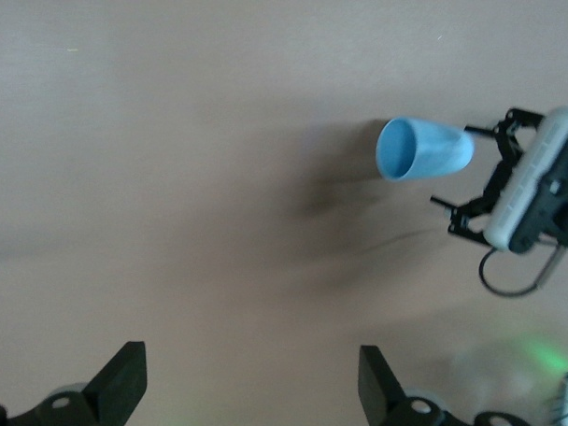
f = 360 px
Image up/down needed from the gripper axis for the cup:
up
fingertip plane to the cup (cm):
25.9
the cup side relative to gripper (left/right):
right
